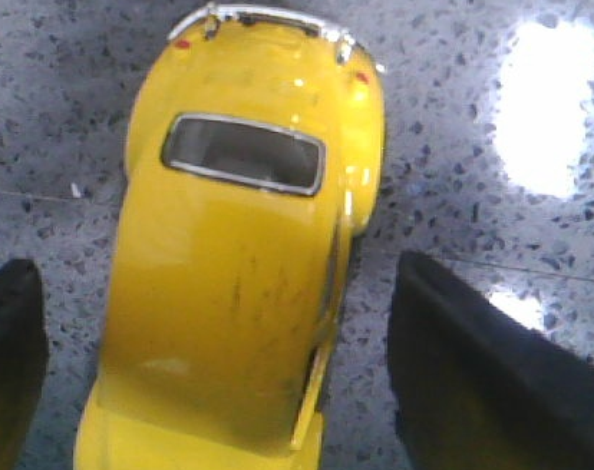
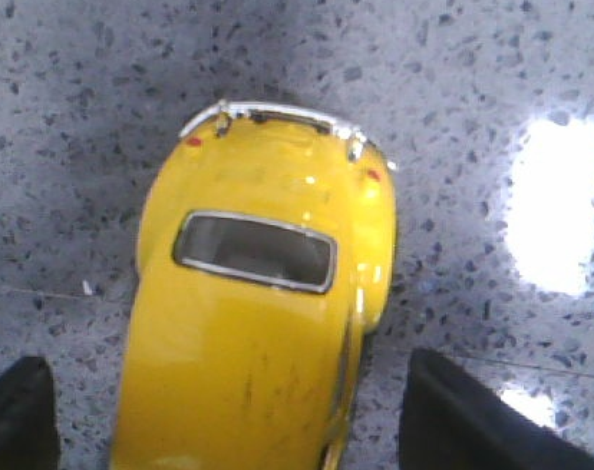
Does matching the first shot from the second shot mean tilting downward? yes
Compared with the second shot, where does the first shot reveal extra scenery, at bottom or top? bottom
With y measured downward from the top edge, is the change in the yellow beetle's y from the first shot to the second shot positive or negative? positive
